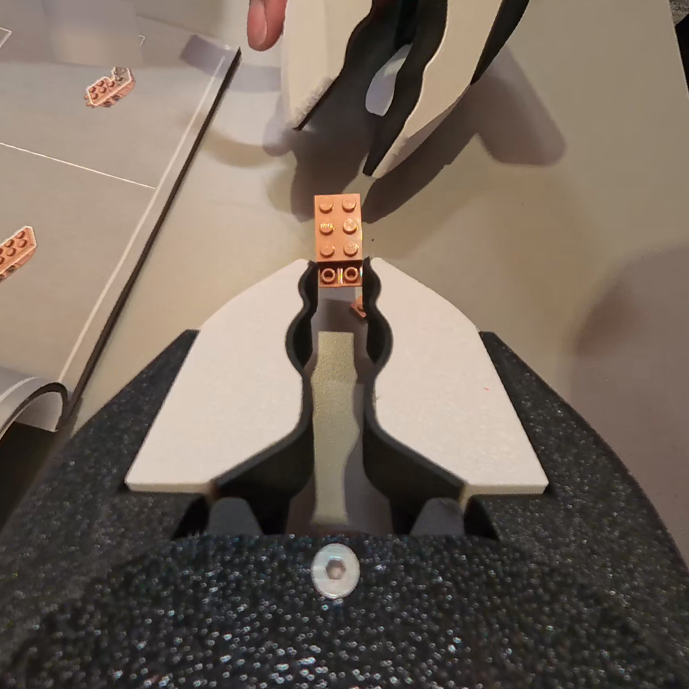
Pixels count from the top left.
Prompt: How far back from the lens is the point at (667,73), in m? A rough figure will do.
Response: 0.23 meters

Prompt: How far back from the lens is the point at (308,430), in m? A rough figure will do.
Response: 0.08 meters

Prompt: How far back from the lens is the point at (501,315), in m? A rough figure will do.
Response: 0.18 meters

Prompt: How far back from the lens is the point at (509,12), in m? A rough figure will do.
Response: 0.15 meters

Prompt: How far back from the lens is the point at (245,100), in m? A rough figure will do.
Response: 0.19 meters

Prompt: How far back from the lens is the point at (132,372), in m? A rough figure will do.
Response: 0.16 meters

